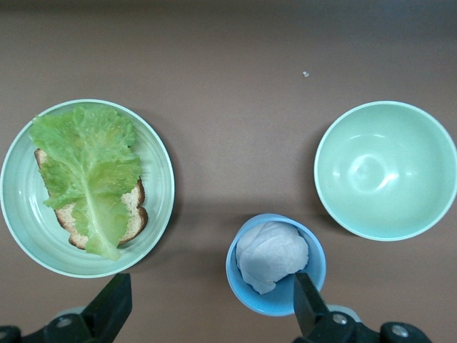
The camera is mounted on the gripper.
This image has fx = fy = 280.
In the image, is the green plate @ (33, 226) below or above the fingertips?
The green plate @ (33, 226) appears above the fingertips in the image.

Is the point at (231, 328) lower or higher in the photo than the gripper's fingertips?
In the photo, the point at (231, 328) appears lower than the gripper's fingertips.

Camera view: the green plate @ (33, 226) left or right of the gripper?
From the hand's current position, the green plate @ (33, 226) is to the left.

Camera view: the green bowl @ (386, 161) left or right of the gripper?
From the hand's current position, the green bowl @ (386, 161) is to the right.

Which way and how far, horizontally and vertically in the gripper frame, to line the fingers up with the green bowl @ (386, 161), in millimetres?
To line the gripper up with the green bowl @ (386, 161) in its own frame, it should move 180 millimetres right and 65 millimetres up.

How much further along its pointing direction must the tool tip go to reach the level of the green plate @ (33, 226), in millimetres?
Measured along the approach axis, the fingertips are short of the green plate @ (33, 226) by 154 millimetres.

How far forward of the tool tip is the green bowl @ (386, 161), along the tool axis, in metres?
The approach-axis offset between the TCP and the green bowl @ (386, 161) is 0.142 metres.

